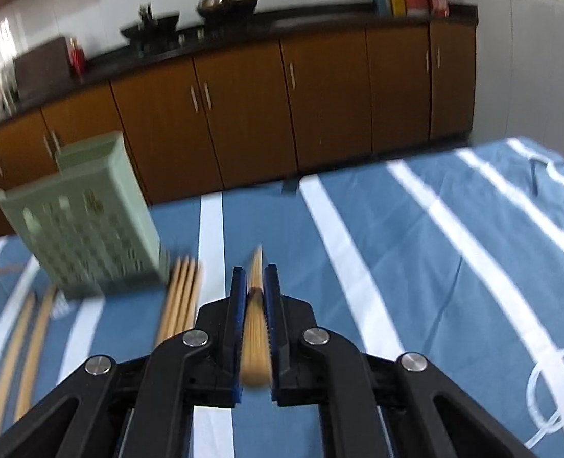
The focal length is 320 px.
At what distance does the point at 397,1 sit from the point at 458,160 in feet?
5.252

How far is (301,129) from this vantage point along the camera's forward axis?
1427mm

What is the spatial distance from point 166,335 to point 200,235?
139 mm

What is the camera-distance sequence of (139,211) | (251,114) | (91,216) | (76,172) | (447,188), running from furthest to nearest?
1. (251,114)
2. (447,188)
3. (139,211)
4. (91,216)
5. (76,172)

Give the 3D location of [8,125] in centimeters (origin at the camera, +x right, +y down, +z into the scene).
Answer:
(-130.6, -46.0, 102.4)

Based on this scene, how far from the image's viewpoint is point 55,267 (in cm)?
25.4

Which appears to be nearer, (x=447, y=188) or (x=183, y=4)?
(x=447, y=188)

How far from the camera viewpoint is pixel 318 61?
1.242 meters

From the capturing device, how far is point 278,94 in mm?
1299

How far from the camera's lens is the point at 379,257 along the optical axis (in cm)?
29.3

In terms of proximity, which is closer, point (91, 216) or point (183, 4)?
point (91, 216)

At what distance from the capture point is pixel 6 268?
1.080 ft

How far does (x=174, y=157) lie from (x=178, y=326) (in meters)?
1.255

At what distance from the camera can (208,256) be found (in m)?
0.325

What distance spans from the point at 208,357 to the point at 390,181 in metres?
0.371

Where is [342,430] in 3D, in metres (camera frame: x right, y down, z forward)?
(0.012, 0.037, 0.048)

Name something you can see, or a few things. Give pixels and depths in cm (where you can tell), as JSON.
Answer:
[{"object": "chopstick", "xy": [255, 335]}, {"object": "holder", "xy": [88, 223], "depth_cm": 23.3}]

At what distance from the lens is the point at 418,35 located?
4.068 ft
